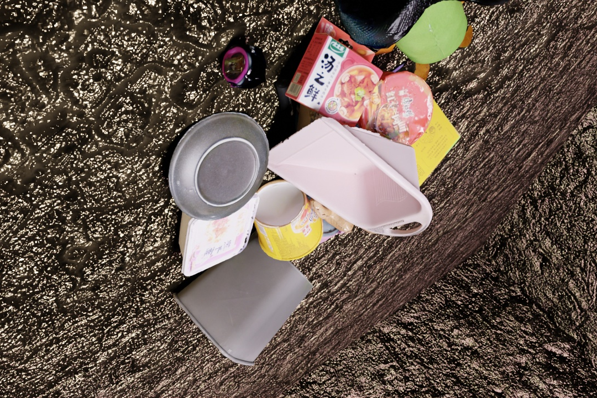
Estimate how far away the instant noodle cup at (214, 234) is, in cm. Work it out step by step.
Endpoints: (256, 193), (183, 274)
Real size ≈ 19.4 cm
Apparent size = √((256 − 183)² + (274 − 193)²) = 109 px
Focal length ≈ 510 px
Depth = focal length × real size / apparent size = 510 × 19.4 / 109 = 90.8 cm
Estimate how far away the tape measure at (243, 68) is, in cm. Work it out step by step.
Endpoints: (221, 66), (266, 66)
Real size ≈ 5.9 cm
Apparent size = 266 − 221 = 45 px
Depth = focal length × real size / apparent size = 510 × 5.9 / 45 = 66.9 cm
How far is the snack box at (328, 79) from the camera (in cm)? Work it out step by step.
Endpoints: (347, 33), (298, 129)
Real size ≈ 16.0 cm
Apparent size = √((347 − 298)² + (129 − 33)²) = 108 px
Depth = focal length × real size / apparent size = 510 × 16.0 / 108 = 75.6 cm
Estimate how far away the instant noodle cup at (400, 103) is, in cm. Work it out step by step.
Endpoints: (413, 72), (386, 138)
Real size ≈ 12.5 cm
Apparent size = √((413 − 386)² + (138 − 72)²) = 71 px
Depth = focal length × real size / apparent size = 510 × 12.5 / 71 = 89.8 cm
